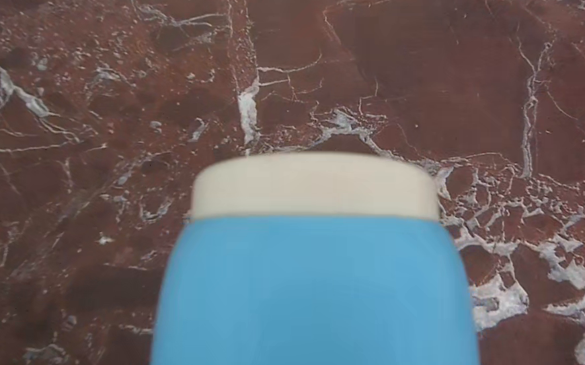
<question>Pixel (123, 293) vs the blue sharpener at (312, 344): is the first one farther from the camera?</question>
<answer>Yes.</answer>
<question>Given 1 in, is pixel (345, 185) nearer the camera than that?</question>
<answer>No.</answer>
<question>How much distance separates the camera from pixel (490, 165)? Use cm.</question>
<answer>That's 26.9 cm.</answer>
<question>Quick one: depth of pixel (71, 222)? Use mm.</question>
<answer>It's 249 mm away.</answer>
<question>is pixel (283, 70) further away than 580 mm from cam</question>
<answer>No.</answer>
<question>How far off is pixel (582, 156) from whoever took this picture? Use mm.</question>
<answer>Roughly 272 mm from the viewpoint.</answer>
